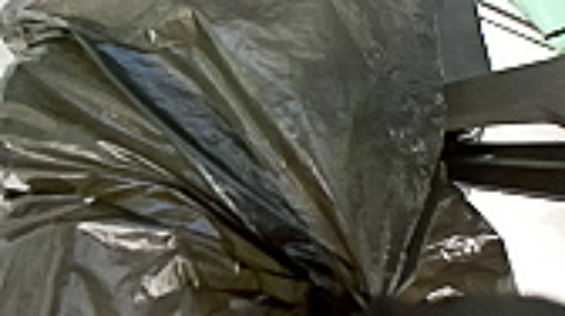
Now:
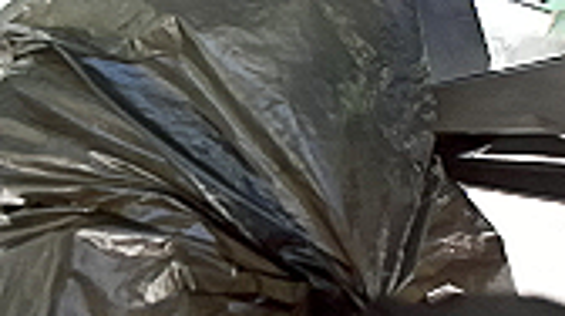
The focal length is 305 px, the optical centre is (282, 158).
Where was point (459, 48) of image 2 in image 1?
[462, 60]
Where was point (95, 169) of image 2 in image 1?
[103, 159]
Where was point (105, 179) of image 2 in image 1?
[112, 169]
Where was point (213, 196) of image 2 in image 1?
[220, 189]
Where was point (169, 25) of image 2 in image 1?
[186, 18]
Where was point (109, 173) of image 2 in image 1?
[115, 163]
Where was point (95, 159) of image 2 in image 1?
[103, 149]
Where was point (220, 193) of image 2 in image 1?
[227, 185]
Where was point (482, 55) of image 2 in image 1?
[485, 68]
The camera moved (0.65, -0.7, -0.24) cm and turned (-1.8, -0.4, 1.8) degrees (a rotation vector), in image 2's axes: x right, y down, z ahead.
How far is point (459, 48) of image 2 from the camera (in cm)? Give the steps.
In image 1: (462, 60)
Lens distortion: small
Without the rotation = (462, 60) rotated by (1.8, 0.4, -1.8) degrees = (464, 43)
Disparity in x = 464 - 459 = 5 px, too small to triangulate
Depth by eye ~ 50.6 cm
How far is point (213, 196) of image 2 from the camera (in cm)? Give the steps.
In image 1: (220, 189)
Lens distortion: small
Without the rotation = (220, 189) rotated by (1.8, 0.4, -1.8) degrees = (223, 181)
Disparity in y = 181 - 196 = -15 px
Pixels from centre = 181 - 158 = 23 px
Depth = (focal length * move down - pixels from centre * move ahead) / disparity = (305 * (-0.7) - 23 * (-0.24)) / (-15) = (-213.5 - (-5.52)) / (-15) = -207.98 / (-15) = 13.9 cm
